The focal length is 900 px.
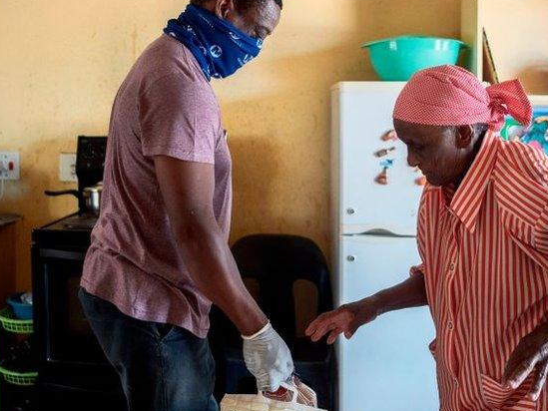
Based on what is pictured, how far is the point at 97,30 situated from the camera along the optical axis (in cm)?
358

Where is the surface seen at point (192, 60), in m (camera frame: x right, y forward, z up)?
(-0.16, 1.83, 0.29)

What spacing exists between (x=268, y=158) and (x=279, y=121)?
15 centimetres

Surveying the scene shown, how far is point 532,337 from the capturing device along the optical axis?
4.24ft

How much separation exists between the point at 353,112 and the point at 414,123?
158 cm

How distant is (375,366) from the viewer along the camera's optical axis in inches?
120

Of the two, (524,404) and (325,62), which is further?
(325,62)

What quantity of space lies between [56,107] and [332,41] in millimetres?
1130

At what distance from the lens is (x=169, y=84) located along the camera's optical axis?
1.74 metres

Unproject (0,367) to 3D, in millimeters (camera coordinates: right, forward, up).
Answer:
(-1026, 3435, -611)

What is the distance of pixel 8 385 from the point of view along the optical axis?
3.51 meters

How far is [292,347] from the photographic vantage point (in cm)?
325

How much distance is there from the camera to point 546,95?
3.29 m

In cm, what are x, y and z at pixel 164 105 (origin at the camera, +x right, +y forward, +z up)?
(-21, 172, 19)

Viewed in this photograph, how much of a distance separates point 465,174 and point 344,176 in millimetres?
1573

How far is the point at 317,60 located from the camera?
11.5ft

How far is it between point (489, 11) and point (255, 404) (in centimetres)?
216

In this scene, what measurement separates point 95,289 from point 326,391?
4.74ft

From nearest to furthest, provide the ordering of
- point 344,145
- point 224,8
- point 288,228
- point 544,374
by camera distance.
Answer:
point 544,374, point 224,8, point 344,145, point 288,228

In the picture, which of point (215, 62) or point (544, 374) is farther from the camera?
point (215, 62)

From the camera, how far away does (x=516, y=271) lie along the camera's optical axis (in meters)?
1.39

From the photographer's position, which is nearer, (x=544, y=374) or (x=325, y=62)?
(x=544, y=374)

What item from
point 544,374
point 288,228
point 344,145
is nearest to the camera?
point 544,374
